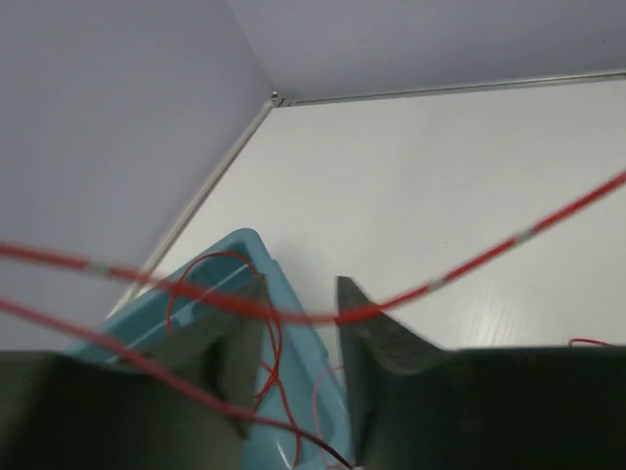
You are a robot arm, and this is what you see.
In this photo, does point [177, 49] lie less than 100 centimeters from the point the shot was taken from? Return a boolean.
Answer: True
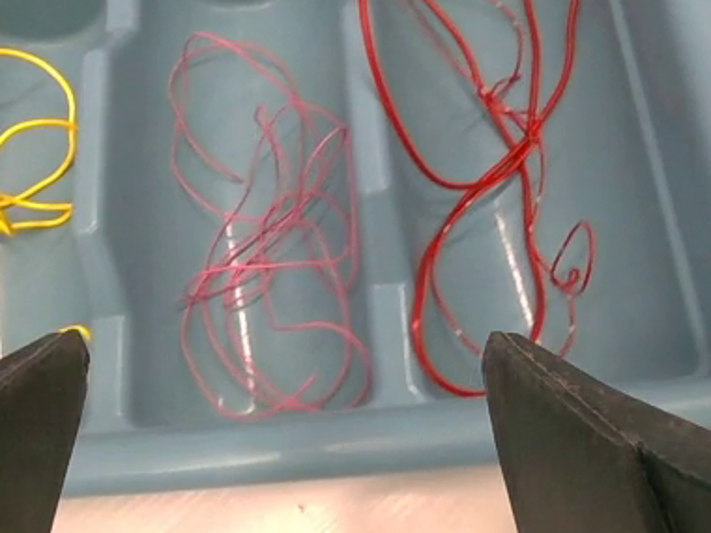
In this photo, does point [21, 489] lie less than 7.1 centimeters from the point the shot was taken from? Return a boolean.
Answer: False
